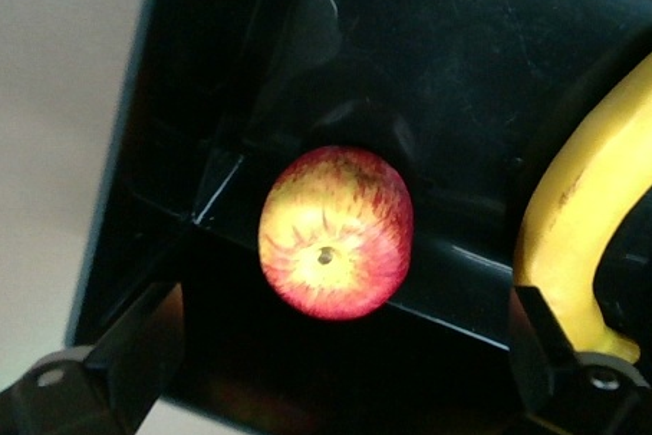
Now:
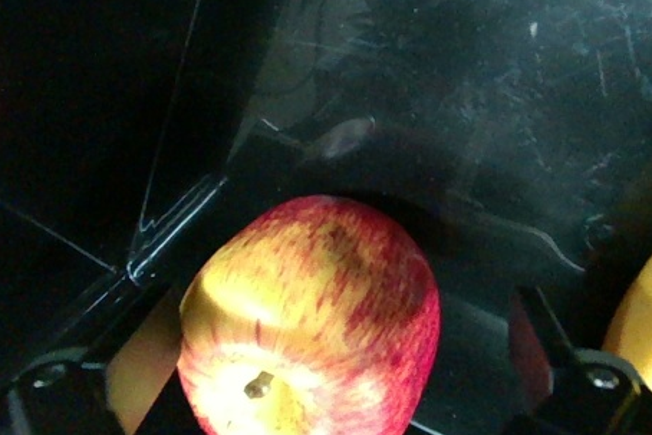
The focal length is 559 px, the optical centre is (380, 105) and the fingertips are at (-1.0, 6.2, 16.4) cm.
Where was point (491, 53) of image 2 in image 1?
[441, 54]
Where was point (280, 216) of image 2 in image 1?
[306, 162]
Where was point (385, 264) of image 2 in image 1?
[380, 174]
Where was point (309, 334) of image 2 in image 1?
[354, 215]
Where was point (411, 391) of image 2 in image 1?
[409, 241]
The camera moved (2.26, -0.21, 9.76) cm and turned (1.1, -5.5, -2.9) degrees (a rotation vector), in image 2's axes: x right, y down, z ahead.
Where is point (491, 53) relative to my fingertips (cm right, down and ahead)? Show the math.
In image 1: (441, 54)
Lens distortion: small, but the point shifts too little to triangulate reliably
Depth by eye ≈ 16.6 cm
Right of the camera = (x - centre x) * depth / focal length = (491 - 380) * 16.6 / 559 = 3.3 cm
Down from the camera = (y - centre y) * depth / focal length = (53 - 105) * 16.6 / 559 = -1.5 cm
From the fingertips = (right, down, depth) - fingertips = (3.3, -1.5, 16.6) - (-1.0, 6.2, 16.4) = (4.3, -7.7, 0.2) cm
If I closed now, would that point be between the fingertips? no
